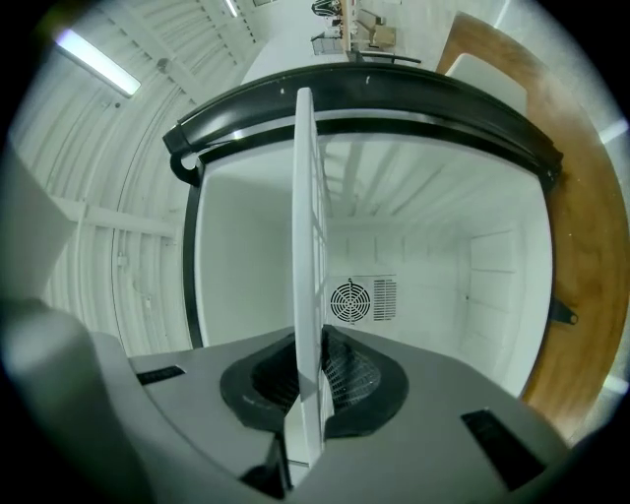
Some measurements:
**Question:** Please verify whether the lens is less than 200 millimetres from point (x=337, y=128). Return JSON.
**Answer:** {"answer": true}

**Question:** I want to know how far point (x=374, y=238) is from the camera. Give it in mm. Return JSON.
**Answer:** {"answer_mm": 285}

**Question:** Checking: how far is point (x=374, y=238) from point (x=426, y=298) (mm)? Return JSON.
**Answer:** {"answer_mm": 173}

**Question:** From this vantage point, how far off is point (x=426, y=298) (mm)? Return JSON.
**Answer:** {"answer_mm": 266}

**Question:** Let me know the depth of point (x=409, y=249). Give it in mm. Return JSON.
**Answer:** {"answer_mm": 275}

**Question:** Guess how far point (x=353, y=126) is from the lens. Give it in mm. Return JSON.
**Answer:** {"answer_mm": 89}

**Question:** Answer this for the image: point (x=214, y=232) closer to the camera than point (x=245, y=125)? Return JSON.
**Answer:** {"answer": false}

